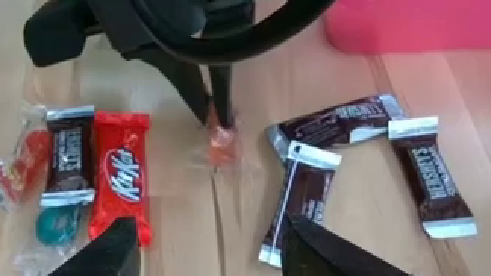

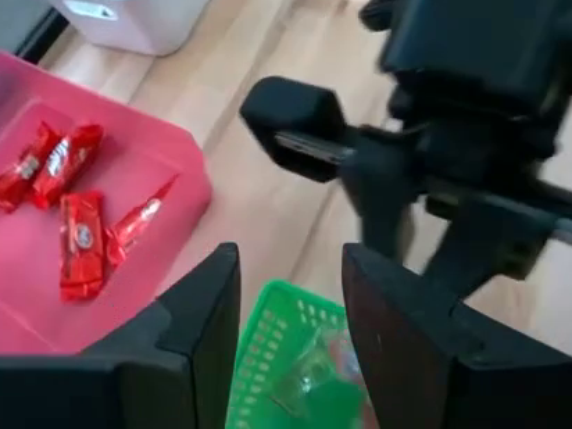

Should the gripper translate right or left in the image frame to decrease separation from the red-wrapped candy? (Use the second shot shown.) left
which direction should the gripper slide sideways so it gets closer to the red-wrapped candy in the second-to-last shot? left
